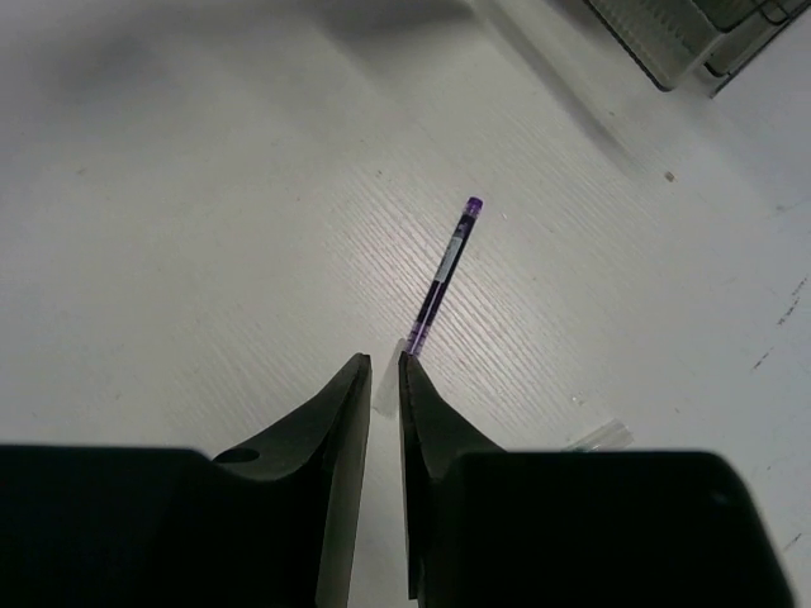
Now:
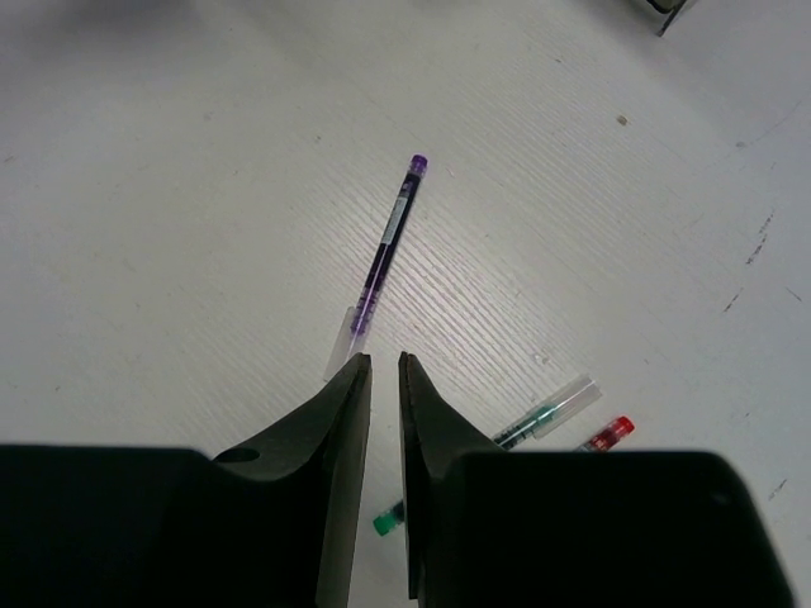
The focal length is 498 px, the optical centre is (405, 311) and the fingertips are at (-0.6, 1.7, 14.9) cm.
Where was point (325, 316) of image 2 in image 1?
[375, 345]
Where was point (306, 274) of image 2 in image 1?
[360, 303]
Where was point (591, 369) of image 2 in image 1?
[624, 414]
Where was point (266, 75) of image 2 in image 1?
[333, 107]
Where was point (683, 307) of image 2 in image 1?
[715, 361]
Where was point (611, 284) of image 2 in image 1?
[648, 334]
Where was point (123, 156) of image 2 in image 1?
[191, 176]
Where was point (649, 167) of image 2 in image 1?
[692, 224]
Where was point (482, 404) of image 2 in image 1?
[519, 440]
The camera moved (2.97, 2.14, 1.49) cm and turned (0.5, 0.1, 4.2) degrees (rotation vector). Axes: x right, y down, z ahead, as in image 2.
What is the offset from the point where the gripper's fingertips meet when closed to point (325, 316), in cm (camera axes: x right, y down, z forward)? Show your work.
Same point in image 1: (375, 345)
Lens distortion: small
Corrected for the turn = (375, 345) rotated by (-0.5, -0.1, -4.2) degrees = (377, 352)
Shift in x = 377 - 325 = 52 px
Pixels from centre = 377 - 405 = -28 px
Depth = (focal length * move right - pixels from centre * move ahead) / shift = (498 * 2.97 - (-28) * 1.49) / 52 = (1479.06 - (-41.72)) / 52 = 1520.78 / 52 = 29.2 cm
Right of the camera = (x - centre x) * depth / focal length = (325 - 405) * 29.2 / 498 = -4.7 cm
Down from the camera = (y - centre y) * depth / focal length = (316 - 311) * 29.2 / 498 = 0.3 cm
From the fingertips = (right, down, depth) - fingertips = (-4.7, 0.3, 29.2) - (-0.6, 1.7, 14.9) = (-4.1, -1.4, 14.3) cm
Between the fingers? no
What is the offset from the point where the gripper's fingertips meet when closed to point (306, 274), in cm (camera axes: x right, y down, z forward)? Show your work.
Same point in image 1: (360, 303)
Lens distortion: small
Corrected for the turn = (360, 303) rotated by (-0.5, -0.1, -4.2) degrees = (359, 311)
Shift in x = 359 - 306 = 53 px
Pixels from centre = 359 - 405 = -46 px
Depth = (focal length * move right - pixels from centre * move ahead) / shift = (498 * 2.97 - (-46) * 1.49) / 53 = (1479.06 - (-68.54)) / 53 = 1547.6 / 53 = 29.2 cm
Right of the camera = (x - centre x) * depth / focal length = (306 - 405) * 29.2 / 498 = -5.8 cm
Down from the camera = (y - centre y) * depth / focal length = (274 - 311) * 29.2 / 498 = -2.2 cm
From the fingertips = (right, down, depth) - fingertips = (-5.8, -2.2, 29.2) - (-0.6, 1.7, 14.9) = (-5.2, -3.9, 14.3) cm
Between the fingers? no
